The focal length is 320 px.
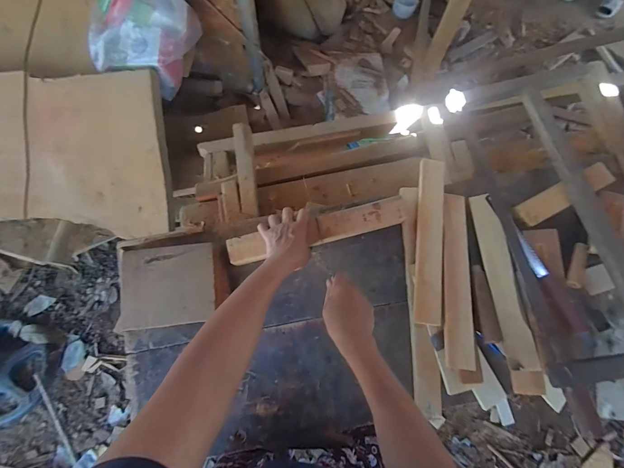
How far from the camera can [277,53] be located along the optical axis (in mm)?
1545

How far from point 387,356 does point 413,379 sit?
61 mm

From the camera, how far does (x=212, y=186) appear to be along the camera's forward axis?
2.546 ft

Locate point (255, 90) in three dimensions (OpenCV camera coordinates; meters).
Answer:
(-0.265, -0.676, 1.499)

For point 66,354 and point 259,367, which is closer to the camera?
point 259,367

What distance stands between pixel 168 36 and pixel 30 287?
1.23 metres

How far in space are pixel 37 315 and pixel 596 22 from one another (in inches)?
126.56

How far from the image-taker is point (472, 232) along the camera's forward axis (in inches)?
24.20

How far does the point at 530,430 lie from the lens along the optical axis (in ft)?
4.00

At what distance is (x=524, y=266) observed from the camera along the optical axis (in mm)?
574

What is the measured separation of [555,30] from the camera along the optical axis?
5.784 feet

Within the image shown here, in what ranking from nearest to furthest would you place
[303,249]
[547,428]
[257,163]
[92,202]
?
1. [303,249]
2. [257,163]
3. [92,202]
4. [547,428]

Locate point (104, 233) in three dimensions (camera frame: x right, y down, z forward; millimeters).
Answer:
(-854, -3, 1310)

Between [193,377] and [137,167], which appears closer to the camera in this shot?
[193,377]

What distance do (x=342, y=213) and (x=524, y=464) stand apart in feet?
4.26

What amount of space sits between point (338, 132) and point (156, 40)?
0.61m

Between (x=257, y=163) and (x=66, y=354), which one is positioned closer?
(x=257, y=163)

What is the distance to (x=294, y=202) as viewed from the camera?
74.5 centimetres

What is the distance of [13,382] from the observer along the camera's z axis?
1.29m

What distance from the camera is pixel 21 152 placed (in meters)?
1.09

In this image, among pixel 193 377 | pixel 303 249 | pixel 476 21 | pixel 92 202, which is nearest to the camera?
pixel 193 377

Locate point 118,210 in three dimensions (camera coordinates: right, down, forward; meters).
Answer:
(-0.663, -0.081, 1.091)

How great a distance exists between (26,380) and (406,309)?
1569mm
